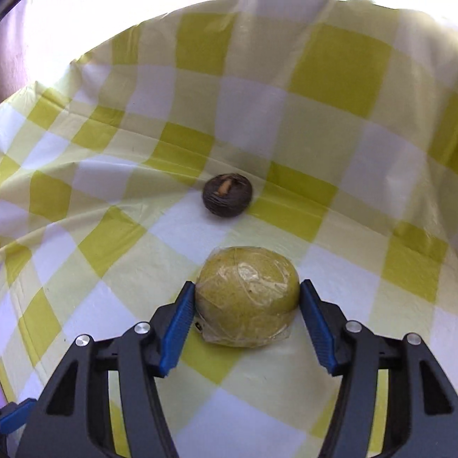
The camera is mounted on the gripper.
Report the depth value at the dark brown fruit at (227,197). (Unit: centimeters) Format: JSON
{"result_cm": 15}
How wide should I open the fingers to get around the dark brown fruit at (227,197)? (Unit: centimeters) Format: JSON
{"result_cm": 4}
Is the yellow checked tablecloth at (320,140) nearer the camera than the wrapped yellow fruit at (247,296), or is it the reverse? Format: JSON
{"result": "wrapped yellow fruit"}
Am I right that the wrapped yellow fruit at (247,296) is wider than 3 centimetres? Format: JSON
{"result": true}
